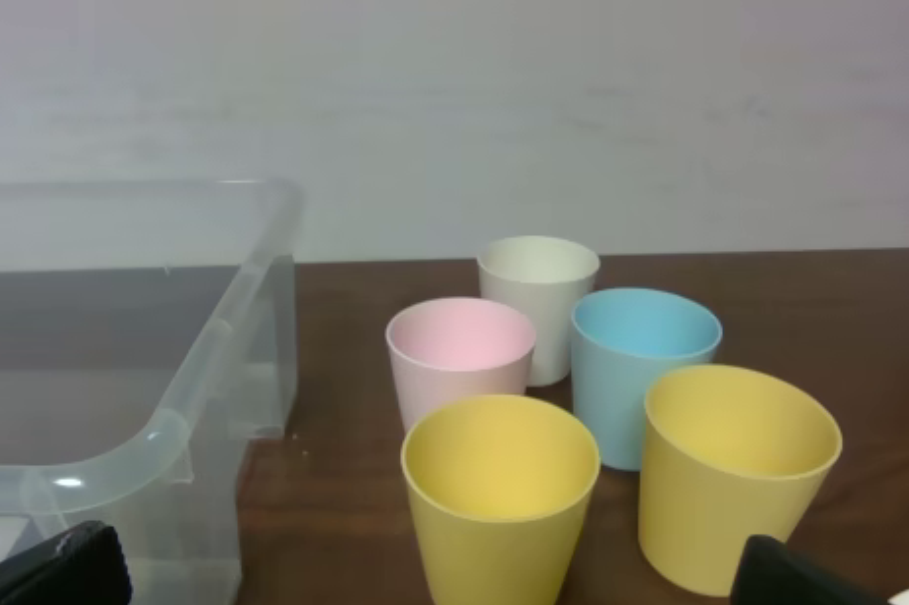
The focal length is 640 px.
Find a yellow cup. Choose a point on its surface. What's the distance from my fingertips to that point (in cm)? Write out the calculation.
Where the fingertips would meet: at (419, 585), depth ≈ 9.5 cm
Yellow cup: at (497, 454), depth ≈ 28.3 cm
Ahead = object depth - fingertip depth = 28.3 - 9.5 = 18.8 cm
Right of the fingertips ≈ 3.4 cm
Down from the fingertips ≈ 1.1 cm
Total distance = √(ahead² + right² + down²) = √(18.8² + 3.4² + 1.1²) = 19.1 cm
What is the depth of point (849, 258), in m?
0.598
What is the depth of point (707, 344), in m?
0.322
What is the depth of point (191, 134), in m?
0.528
